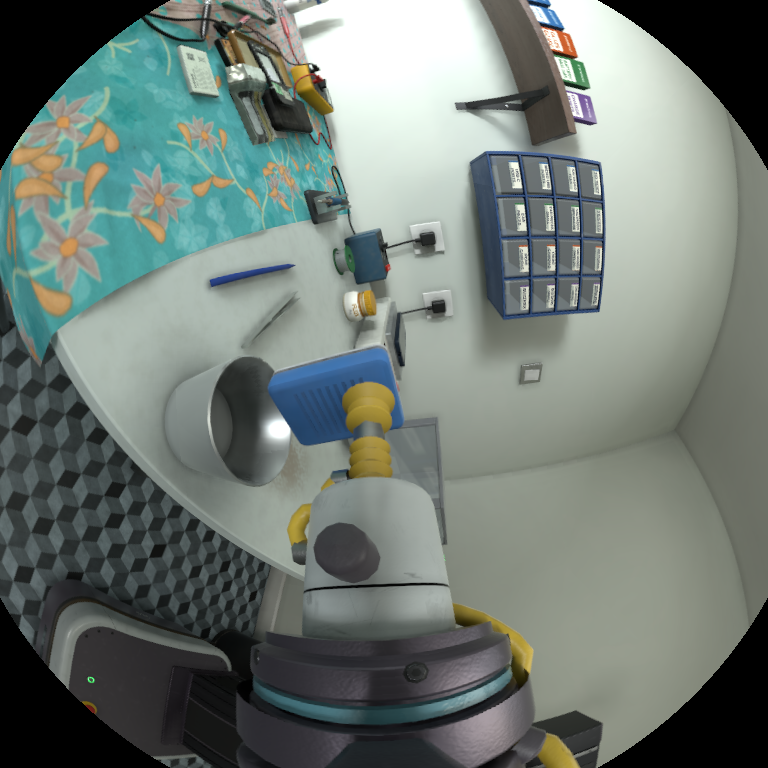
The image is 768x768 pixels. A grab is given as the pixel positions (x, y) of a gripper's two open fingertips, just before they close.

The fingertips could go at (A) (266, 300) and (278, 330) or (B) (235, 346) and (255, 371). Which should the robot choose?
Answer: A

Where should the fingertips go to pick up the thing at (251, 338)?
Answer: [[265, 303], [277, 330]]

